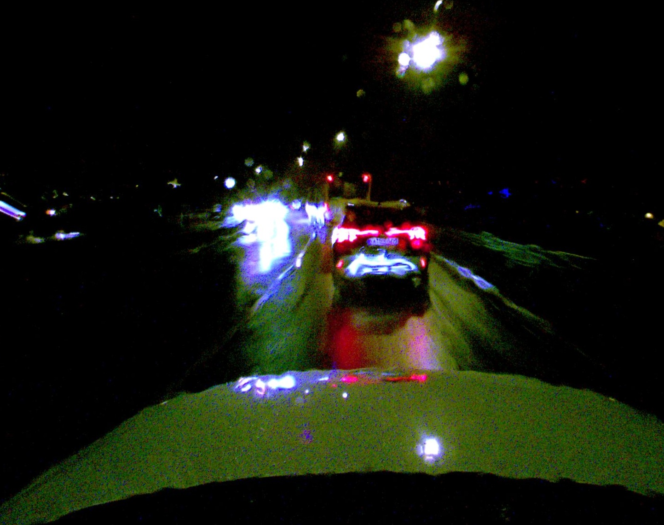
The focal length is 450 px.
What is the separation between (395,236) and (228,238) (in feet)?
46.9

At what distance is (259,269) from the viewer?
10.6 meters

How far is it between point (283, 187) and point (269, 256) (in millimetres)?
64016

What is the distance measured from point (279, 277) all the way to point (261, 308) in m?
2.47

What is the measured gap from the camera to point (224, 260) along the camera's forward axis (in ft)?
40.6

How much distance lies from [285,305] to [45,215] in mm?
10120

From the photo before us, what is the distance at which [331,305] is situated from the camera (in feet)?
23.9

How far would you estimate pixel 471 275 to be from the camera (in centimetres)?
868

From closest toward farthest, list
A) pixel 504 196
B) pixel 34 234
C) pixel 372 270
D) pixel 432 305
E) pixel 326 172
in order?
1. pixel 432 305
2. pixel 372 270
3. pixel 34 234
4. pixel 326 172
5. pixel 504 196

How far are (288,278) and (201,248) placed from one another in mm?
7415

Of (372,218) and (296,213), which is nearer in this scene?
(372,218)

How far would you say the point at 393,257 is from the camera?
23.3 feet

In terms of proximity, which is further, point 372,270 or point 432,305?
point 372,270

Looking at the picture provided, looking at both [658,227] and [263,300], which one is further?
[658,227]

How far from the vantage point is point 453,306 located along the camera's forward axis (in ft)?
21.4

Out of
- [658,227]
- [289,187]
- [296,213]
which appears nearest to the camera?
[658,227]

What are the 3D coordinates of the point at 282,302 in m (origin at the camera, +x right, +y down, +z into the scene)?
(-0.74, 0.58, 7.05)

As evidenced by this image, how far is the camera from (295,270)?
10.4 m

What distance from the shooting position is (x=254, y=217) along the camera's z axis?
197ft

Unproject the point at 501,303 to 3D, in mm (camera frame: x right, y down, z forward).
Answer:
(2532, 613, 6603)

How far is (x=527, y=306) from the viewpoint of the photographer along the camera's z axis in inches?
237

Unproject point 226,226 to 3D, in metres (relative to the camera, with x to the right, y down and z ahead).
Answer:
(-5.63, -1.91, 24.59)

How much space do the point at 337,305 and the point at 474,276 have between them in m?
2.96
